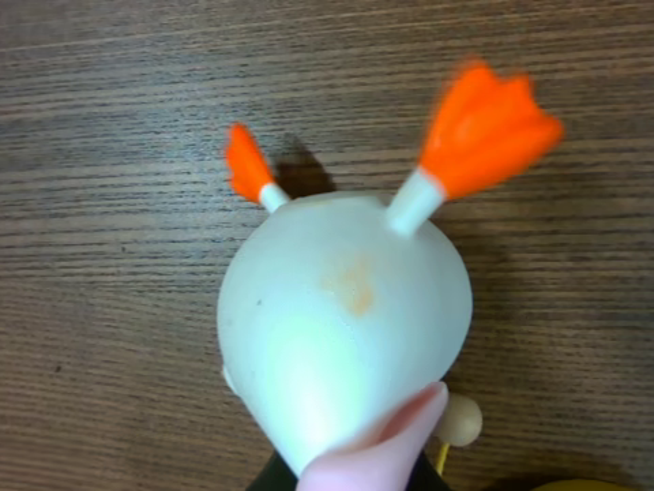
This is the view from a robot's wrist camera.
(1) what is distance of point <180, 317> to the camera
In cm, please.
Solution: 12.6 cm.
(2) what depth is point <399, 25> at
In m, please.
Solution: 0.111 m.
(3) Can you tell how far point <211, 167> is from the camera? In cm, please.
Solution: 12.3 cm.
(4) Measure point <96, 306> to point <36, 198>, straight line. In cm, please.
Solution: 3.7 cm.
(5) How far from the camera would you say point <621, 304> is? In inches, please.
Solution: 4.0 in.
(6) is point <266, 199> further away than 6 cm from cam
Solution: Yes.
